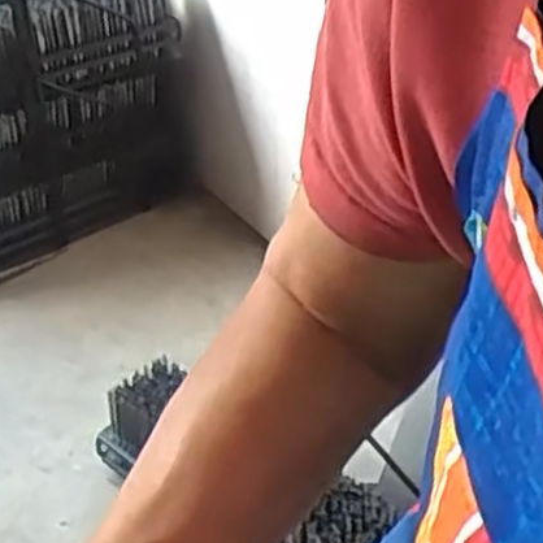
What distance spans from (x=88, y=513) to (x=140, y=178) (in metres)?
0.848

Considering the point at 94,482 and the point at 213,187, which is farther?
the point at 213,187

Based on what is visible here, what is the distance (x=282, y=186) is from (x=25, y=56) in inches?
20.95

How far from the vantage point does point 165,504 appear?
323mm

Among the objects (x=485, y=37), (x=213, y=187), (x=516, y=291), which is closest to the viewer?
(x=516, y=291)

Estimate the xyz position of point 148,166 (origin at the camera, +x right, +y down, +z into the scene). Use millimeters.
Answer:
(-258, -219, 1927)

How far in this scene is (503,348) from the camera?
0.196m

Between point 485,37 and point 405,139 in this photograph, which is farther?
point 405,139

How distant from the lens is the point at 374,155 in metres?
0.309

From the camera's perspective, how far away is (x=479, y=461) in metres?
0.210

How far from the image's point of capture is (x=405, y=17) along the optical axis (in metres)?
0.258

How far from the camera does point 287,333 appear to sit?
0.380 m

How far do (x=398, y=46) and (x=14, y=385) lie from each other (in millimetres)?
1366

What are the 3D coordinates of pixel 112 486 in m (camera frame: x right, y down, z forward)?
(-0.232, 0.315, 1.327)

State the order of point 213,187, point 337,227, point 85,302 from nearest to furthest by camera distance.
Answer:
point 337,227 → point 85,302 → point 213,187

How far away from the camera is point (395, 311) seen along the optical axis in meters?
0.374

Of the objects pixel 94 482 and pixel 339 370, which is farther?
pixel 94 482

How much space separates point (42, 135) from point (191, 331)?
48.7 cm

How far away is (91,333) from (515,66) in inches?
58.12

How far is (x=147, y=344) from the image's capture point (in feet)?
5.441

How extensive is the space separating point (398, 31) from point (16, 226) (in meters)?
1.613

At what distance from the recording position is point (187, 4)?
188.1 centimetres

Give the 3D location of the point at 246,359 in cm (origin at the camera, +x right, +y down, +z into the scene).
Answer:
(-1.0, 3.6, 37.3)
